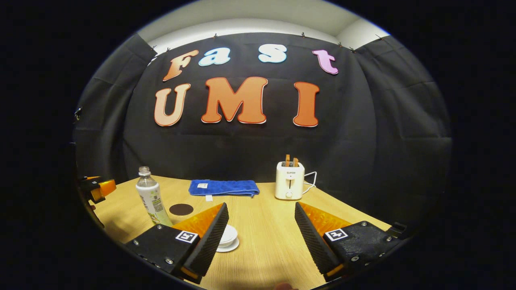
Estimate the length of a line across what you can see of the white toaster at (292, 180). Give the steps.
Real span ≈ 12.3 cm
Edges: (275, 180), (304, 181)
Span in pixels = √((304 - 275)² + (181 - 180)²) = 29 px
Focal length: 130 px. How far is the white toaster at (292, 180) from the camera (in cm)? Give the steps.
Distance = focal length · real span / span in pixels = 130 · 12.3 / 29 = 55.1 cm
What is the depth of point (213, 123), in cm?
67.9
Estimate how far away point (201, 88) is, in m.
0.651
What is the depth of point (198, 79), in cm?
64.0
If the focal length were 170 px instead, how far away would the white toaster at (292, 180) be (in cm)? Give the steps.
Distance = focal length · real span / span in pixels = 170 · 12.3 / 29 = 72.1 cm
